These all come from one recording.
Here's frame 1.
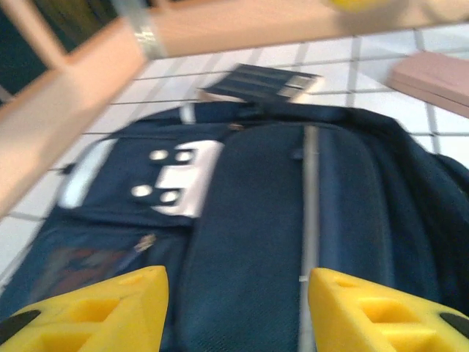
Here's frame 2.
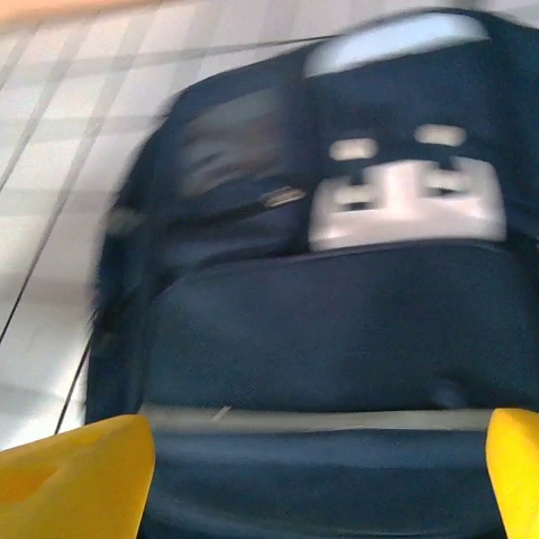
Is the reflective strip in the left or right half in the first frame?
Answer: left
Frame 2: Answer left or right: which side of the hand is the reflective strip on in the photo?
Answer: right
